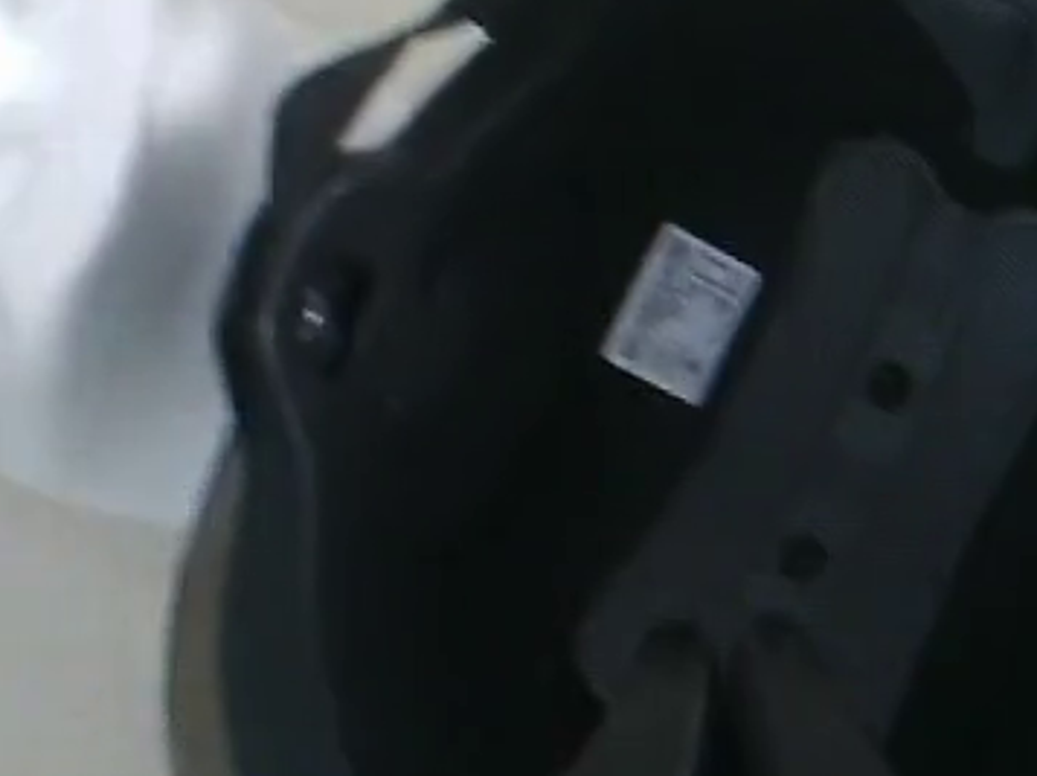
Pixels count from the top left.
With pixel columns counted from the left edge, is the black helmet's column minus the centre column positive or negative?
Positive.

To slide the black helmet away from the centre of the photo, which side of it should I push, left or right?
Left.

